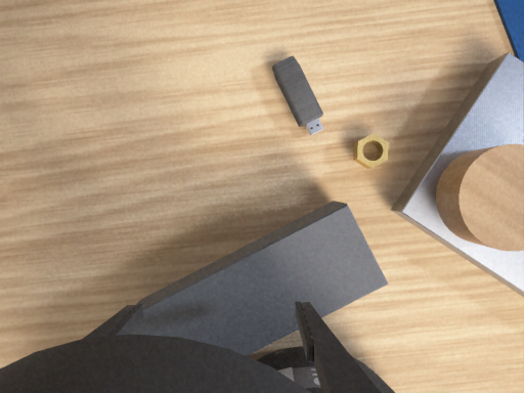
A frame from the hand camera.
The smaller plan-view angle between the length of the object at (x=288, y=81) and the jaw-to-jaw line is 64°.
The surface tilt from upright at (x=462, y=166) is 0°.
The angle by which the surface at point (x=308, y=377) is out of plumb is 7°.
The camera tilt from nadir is 2°.
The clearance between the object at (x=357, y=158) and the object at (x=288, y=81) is 0.7 inches.
